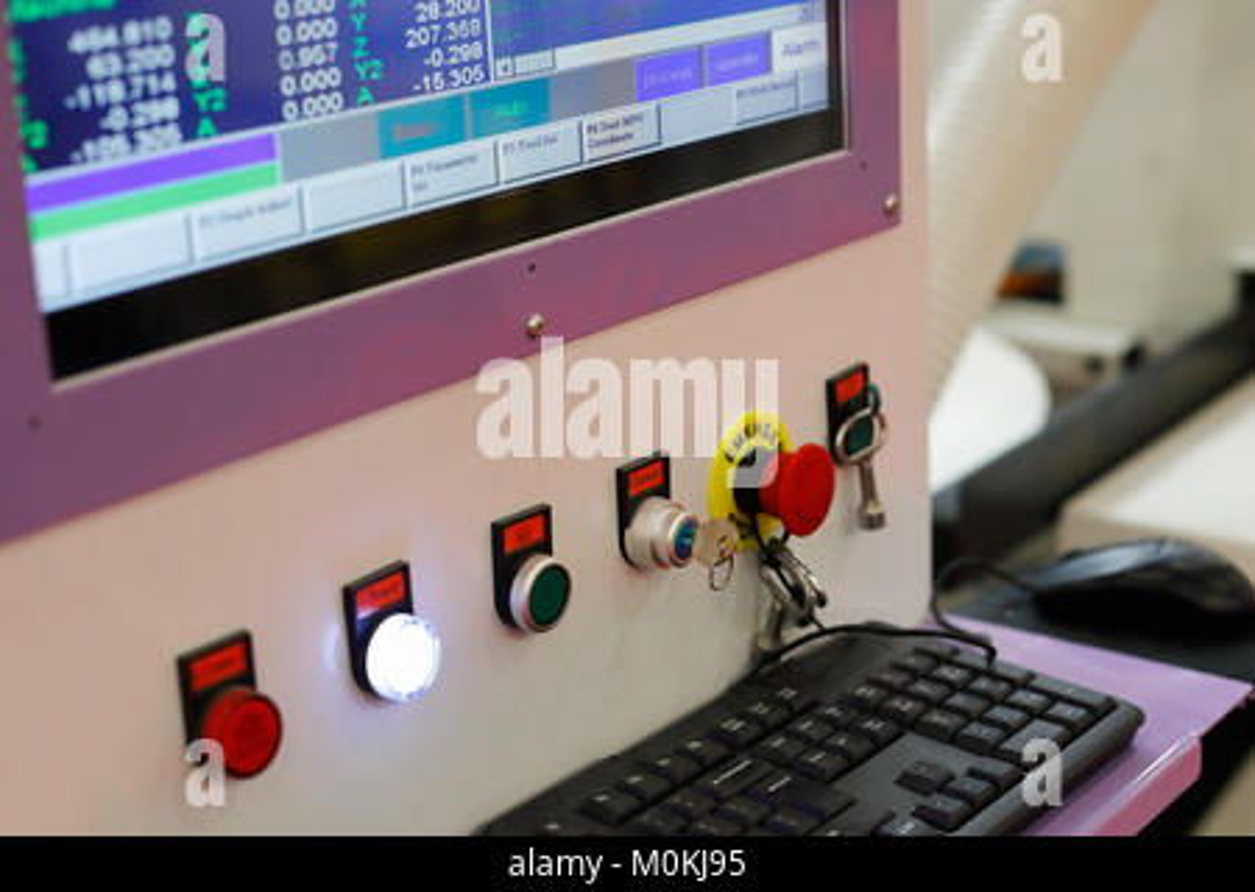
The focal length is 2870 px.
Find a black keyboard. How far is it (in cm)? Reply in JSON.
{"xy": [843, 754], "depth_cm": 114.4}
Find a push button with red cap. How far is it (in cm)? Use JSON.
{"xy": [230, 706], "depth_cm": 100.0}
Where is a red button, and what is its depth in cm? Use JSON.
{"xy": [801, 489], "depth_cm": 118.9}
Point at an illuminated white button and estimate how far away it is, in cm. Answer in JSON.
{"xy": [402, 659], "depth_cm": 105.6}
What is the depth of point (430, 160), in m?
1.041
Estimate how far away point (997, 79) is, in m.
1.579
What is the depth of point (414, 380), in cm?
104.7
